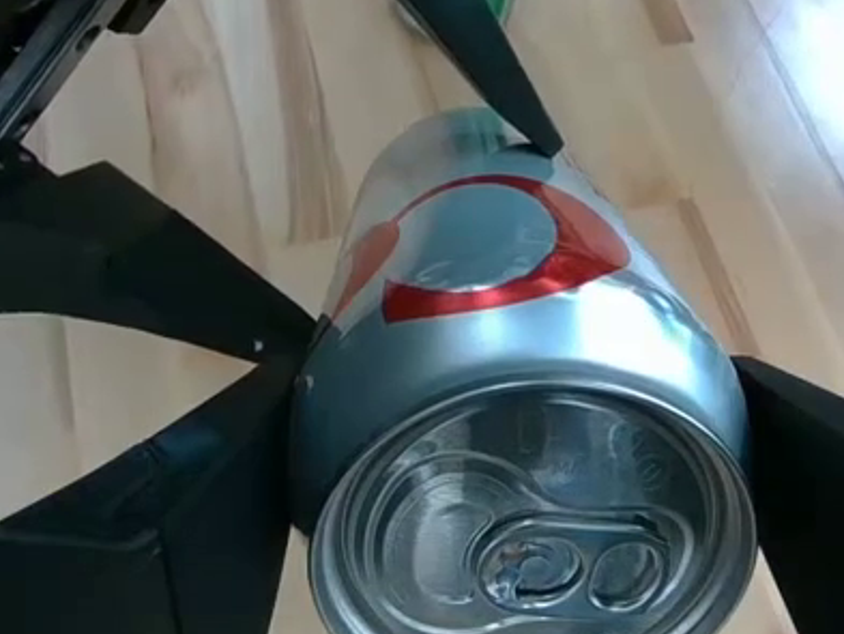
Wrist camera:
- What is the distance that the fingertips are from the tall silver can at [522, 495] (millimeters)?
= 26
